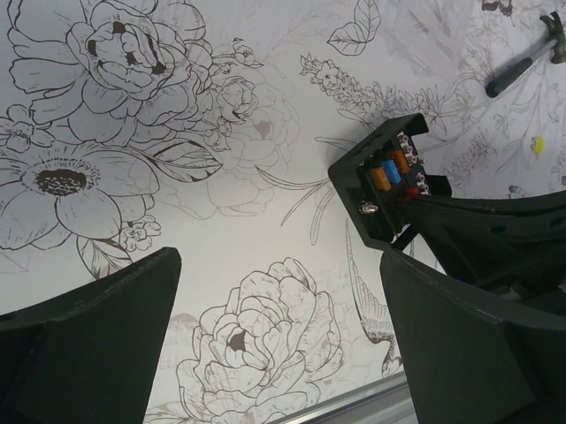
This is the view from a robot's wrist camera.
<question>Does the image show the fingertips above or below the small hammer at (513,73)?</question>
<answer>Below</answer>
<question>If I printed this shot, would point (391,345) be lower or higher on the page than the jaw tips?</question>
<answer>Lower</answer>
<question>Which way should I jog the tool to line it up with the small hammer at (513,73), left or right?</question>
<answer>Right</answer>
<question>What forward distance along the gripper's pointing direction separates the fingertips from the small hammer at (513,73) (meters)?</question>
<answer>0.283 meters</answer>
